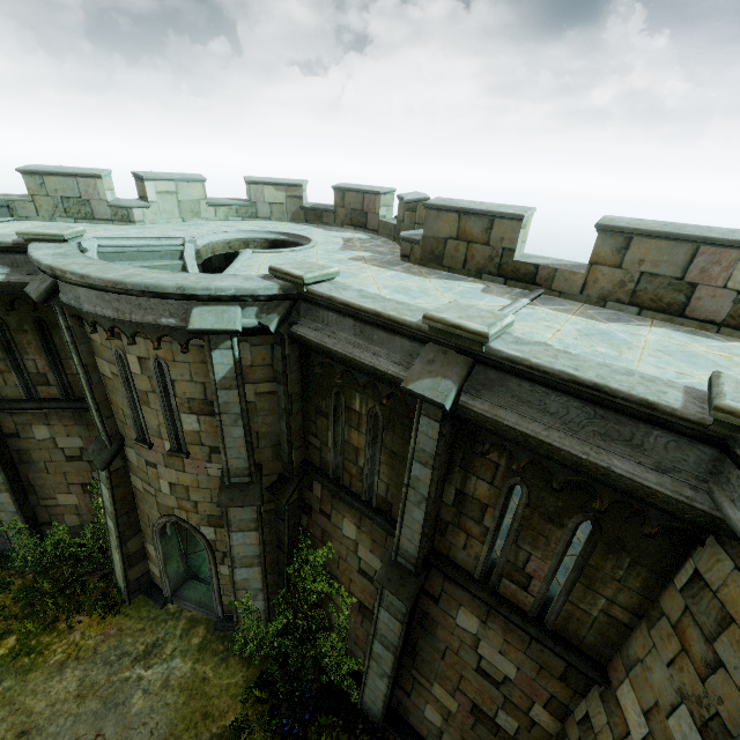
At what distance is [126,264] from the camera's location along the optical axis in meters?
9.59

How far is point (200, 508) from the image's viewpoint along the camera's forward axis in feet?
31.0

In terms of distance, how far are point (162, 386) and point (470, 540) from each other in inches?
272

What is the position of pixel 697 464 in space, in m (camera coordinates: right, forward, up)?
(3.45, 3.89, -0.99)

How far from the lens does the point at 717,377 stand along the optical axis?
3883mm

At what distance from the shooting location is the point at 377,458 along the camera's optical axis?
7.34 meters

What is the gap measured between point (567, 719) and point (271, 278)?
9325 mm

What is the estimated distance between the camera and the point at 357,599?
927 centimetres

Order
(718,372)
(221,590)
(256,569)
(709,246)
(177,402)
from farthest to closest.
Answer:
(221,590) → (256,569) → (177,402) → (709,246) → (718,372)

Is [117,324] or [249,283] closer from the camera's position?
[249,283]

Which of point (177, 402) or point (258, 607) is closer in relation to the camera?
point (177, 402)

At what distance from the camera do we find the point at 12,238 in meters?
8.55

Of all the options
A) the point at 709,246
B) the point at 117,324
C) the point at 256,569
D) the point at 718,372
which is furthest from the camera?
the point at 256,569

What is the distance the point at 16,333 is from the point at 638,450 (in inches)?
539

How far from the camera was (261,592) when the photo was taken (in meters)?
9.87

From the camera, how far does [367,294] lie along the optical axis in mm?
6441

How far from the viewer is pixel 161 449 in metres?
8.88

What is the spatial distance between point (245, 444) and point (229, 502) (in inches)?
60.1

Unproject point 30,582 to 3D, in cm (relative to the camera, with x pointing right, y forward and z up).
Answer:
(-1090, 1188, -681)

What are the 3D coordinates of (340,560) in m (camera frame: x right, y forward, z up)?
(-0.74, 9.31, -4.79)

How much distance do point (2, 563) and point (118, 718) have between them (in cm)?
697

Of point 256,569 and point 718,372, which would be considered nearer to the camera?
point 718,372

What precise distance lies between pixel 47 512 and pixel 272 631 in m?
8.61
